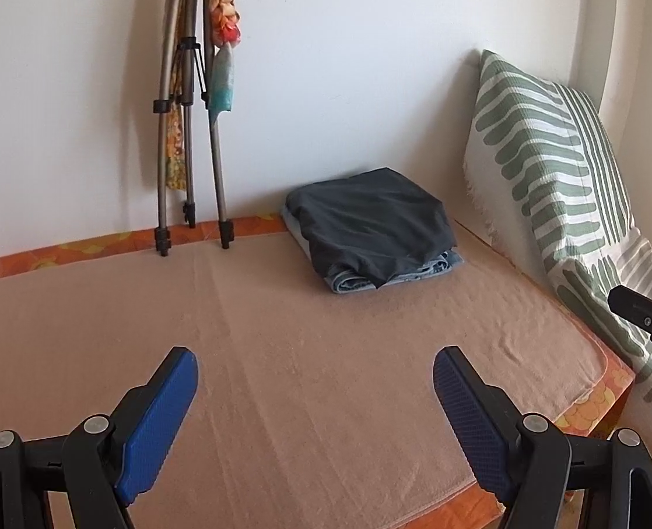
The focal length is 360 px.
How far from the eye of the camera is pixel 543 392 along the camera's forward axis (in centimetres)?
40.2

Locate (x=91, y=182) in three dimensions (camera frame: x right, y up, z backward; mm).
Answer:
(-420, 146, -531)

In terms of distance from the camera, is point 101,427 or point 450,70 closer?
point 101,427

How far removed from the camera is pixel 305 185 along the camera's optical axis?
0.725 metres

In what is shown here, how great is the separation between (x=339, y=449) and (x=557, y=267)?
1.863ft

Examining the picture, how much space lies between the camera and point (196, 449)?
11.86 inches

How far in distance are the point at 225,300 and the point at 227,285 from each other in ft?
0.112

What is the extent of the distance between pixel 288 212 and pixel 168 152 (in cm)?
26.0

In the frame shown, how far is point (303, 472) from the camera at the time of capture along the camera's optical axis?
11.81 inches

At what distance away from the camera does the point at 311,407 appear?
0.366m

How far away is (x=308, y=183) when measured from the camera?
2.393 ft

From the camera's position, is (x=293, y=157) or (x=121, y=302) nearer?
(x=121, y=302)

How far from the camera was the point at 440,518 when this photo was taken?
266mm

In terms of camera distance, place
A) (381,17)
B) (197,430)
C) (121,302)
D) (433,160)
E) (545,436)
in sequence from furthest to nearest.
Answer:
(433,160) → (381,17) → (121,302) → (197,430) → (545,436)

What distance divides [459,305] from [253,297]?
321 mm

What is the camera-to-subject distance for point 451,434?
1.140ft

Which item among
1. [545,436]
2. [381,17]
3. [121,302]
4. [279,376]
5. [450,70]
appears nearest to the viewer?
[545,436]

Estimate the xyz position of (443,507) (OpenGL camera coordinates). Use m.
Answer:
(0.115, -0.236, -0.275)

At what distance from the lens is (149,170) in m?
0.572

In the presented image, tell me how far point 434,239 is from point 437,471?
36.9 centimetres

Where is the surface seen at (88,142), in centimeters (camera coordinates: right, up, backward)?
(-40.7, 20.8, -49.1)

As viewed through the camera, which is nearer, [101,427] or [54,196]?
[101,427]

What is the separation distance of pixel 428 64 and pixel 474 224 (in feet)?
1.321
